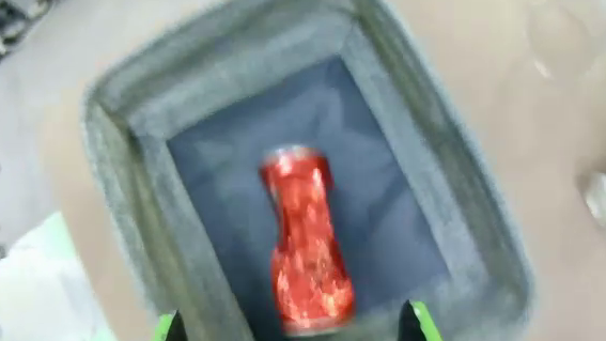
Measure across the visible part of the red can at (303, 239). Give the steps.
Actual size: about 12.3 cm
Endpoints: (287, 149), (321, 333)
Size in the image = sqrt((321 - 287)^2 + (333 - 149)^2) = 187 px
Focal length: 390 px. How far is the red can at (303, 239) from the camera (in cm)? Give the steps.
Depth = focal length * actual size / size in the image = 390 * 12.3 / 187 = 25.7 cm
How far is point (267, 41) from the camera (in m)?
0.292
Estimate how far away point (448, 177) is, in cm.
27.2
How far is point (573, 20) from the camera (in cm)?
26.9
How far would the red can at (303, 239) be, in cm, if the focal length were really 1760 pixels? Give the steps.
Depth = focal length * actual size / size in the image = 1760 * 12.3 / 187 = 115.8 cm
